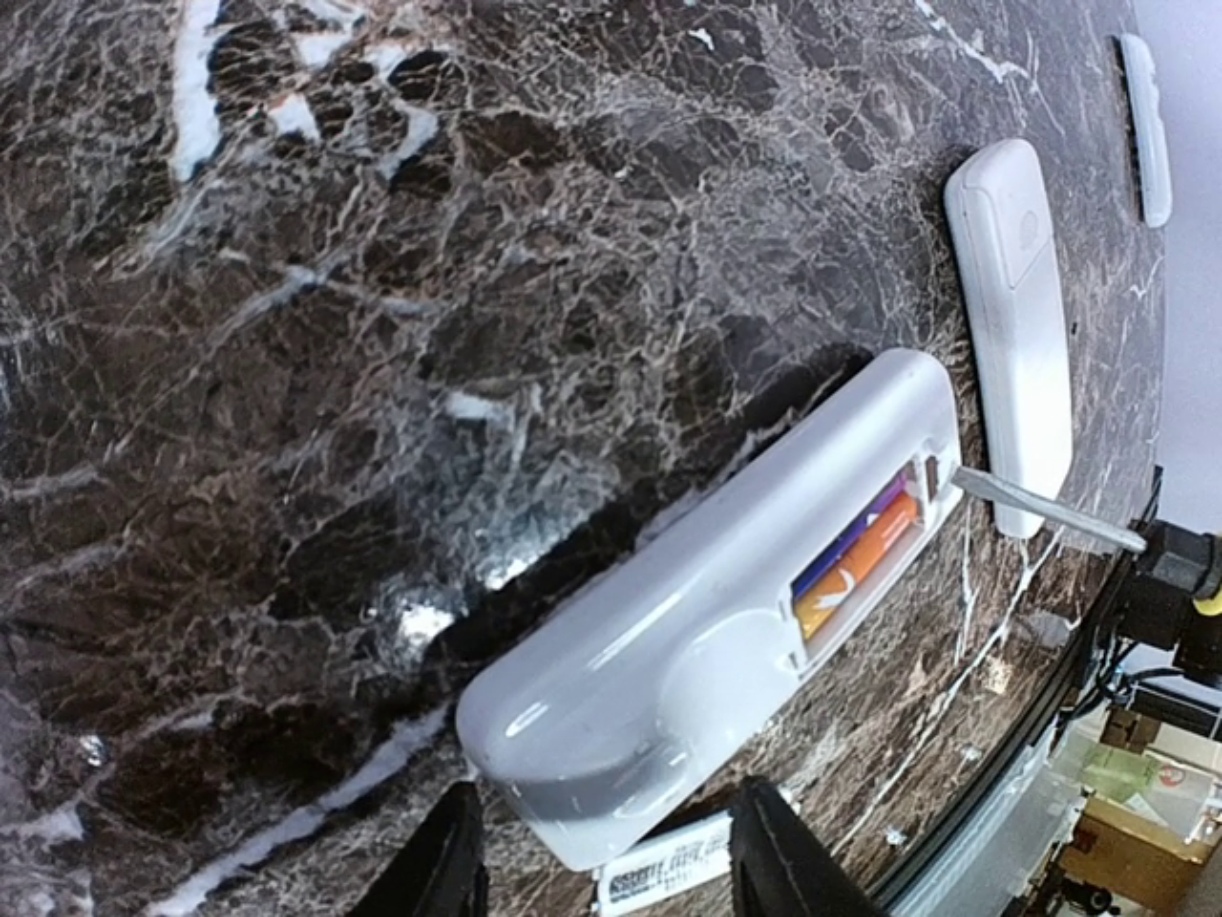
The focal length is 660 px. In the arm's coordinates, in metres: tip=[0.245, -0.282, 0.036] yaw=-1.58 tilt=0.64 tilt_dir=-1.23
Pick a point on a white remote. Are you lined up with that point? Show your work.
White remote: at (999, 214)
Where the gripper would land if lowered vertically: (595, 795)
Gap right in the picture ≈ 0.135 m
Gap up in the picture ≈ 0.105 m
Picture right, in the arm's axes = (cos(yaw), sin(yaw)) = (cos(-1.58), sin(-1.58)) = (-0.009, -1.000)
Picture up, in the arm's axes = (-sin(yaw), cos(yaw)) = (1.000, -0.009)
Move = gap right × picture right + gap up × picture up = 0.135 × (-0.009, -1.000) + 0.105 × (1.000, -0.009) = (0.104, -0.136) m
Target = tip + move = (0.245, -0.282) + (0.104, -0.136) = (0.349, -0.418) m
Length of the move = √(0.104² + (-0.136)²) = 0.171 m
Lined up (within 0.02 m)? 0.171 ≥ 0.02, so no
